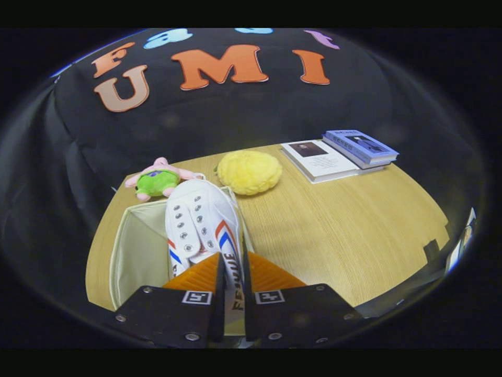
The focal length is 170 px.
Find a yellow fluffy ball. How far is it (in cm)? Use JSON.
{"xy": [249, 168], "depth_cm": 39.3}
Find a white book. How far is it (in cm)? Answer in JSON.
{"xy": [323, 165], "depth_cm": 48.1}
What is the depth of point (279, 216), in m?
0.39
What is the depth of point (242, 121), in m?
0.69
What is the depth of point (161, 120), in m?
0.64
